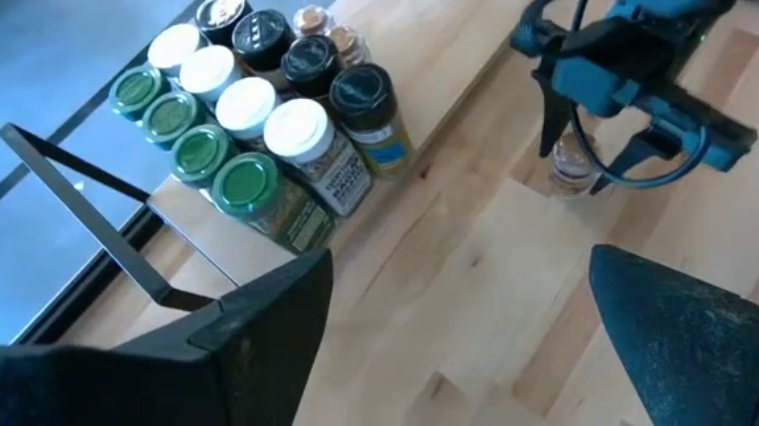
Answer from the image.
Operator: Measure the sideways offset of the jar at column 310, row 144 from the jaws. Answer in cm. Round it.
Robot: 8 cm left
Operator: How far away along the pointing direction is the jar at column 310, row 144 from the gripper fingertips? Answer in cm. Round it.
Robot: approx. 17 cm
